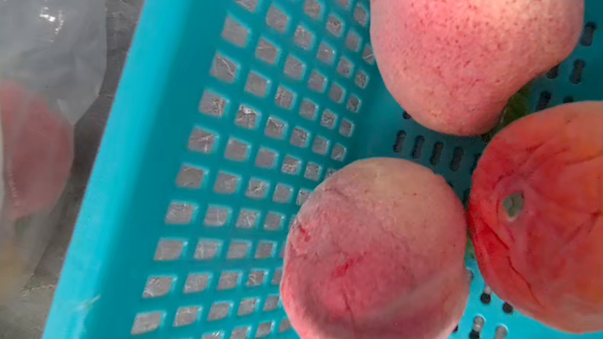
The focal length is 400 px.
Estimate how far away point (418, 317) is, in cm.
11.9
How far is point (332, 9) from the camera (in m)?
0.153
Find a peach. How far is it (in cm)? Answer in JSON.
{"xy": [375, 266], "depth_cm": 11.5}
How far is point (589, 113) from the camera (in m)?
0.111
